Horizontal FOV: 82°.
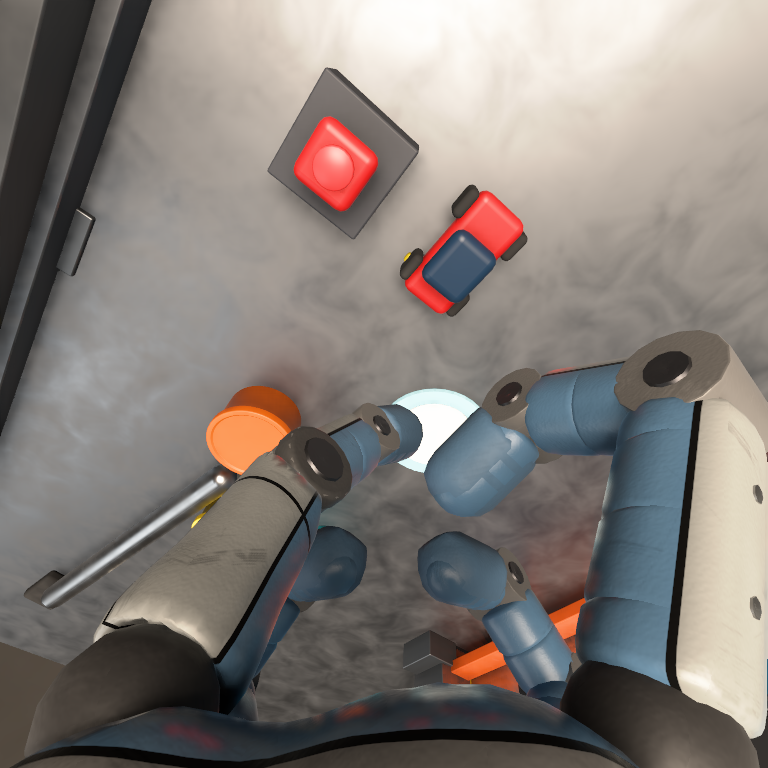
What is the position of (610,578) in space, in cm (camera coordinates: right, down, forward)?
(2.4, 2.0, 4.7)

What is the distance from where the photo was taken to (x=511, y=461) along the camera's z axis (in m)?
0.081

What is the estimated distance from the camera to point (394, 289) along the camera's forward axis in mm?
413

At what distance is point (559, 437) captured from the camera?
7.4 cm

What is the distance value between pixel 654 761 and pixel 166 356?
0.513 m

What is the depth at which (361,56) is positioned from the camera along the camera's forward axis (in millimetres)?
317

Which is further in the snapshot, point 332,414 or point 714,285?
point 332,414

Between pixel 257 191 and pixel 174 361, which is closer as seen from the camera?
pixel 257 191

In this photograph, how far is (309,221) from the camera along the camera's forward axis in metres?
0.385

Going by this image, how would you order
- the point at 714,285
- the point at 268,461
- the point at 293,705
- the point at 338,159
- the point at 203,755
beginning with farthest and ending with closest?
the point at 293,705 → the point at 714,285 → the point at 338,159 → the point at 268,461 → the point at 203,755

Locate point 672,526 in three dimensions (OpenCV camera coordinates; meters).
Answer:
(0.030, 0.015, 0.046)

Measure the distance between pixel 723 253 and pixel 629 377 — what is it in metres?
0.412

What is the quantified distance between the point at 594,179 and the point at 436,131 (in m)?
0.130

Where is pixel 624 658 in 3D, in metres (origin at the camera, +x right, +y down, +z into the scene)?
(0.022, 0.026, 0.041)

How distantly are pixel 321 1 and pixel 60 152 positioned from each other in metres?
0.225

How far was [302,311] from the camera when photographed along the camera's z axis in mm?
433

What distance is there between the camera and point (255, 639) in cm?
4.9

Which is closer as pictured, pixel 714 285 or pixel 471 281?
pixel 471 281

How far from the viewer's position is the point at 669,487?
0.049 m

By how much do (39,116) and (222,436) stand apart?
11.62 inches

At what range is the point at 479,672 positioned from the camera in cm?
71.1

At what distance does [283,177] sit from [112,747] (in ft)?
1.143

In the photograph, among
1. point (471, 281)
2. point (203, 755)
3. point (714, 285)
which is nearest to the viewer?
point (203, 755)
